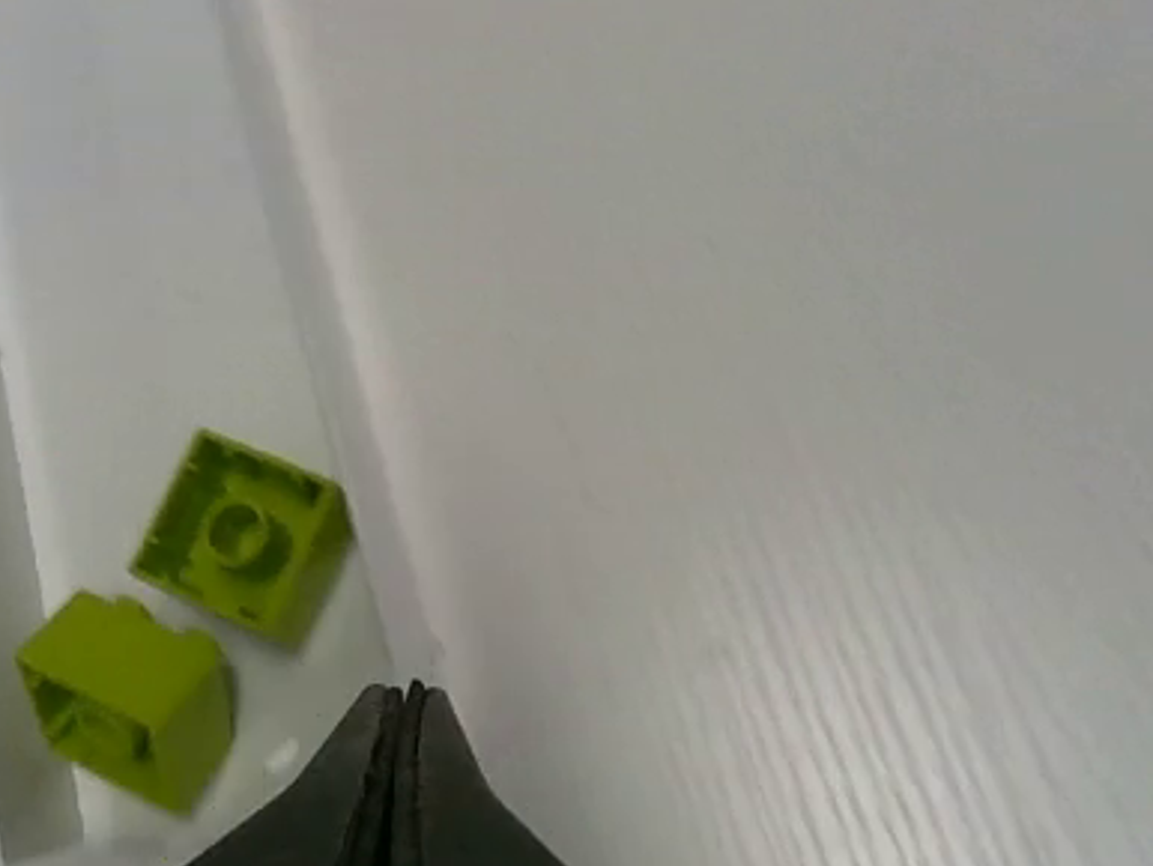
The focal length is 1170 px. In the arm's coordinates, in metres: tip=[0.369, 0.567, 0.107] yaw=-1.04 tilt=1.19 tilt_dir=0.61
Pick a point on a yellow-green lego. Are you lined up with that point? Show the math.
Yellow-green lego: pixel (132, 697)
Where the gripper would land if lowered straight down: (492, 792)
Gap right in the image ~ -0.057 m
Gap up in the image ~ 0.013 m
Image right, in the arm's axes = (cos(yaw), sin(yaw)) = (cos(-1.04), sin(-1.04)) = (0.506, -0.862)
Image up, in the arm's axes = (-sin(yaw), cos(yaw)) = (0.862, 0.506)
Move = gap right * image right + gap up * image up = -0.057 * (0.506, -0.862) + 0.013 * (0.862, 0.506) = (-0.018, 0.056) m
Target = tip + move = (0.369, 0.567) + (-0.018, 0.056) = (0.351, 0.623) m
Length of the move = sqrt((-0.018)**2 + 0.056**2) = 0.059 m
Lined up (within 0.02 m)? 0.059 >= 0.02, so no
